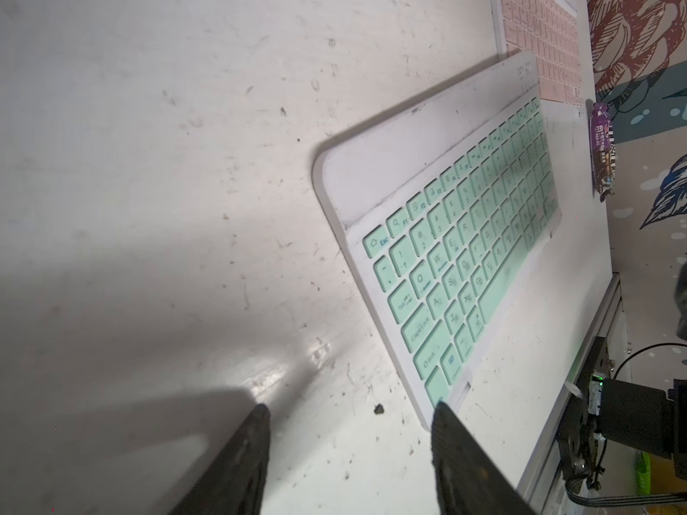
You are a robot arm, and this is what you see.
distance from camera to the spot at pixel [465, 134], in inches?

Roughly 6.9 inches

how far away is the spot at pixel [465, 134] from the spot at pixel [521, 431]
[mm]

Roughly 220 millimeters

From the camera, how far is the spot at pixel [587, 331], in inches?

Roughly 14.6 inches

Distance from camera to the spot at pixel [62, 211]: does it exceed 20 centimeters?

Nope

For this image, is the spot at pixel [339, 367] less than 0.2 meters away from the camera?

Yep

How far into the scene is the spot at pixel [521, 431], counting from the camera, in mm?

Roughly 231 millimeters

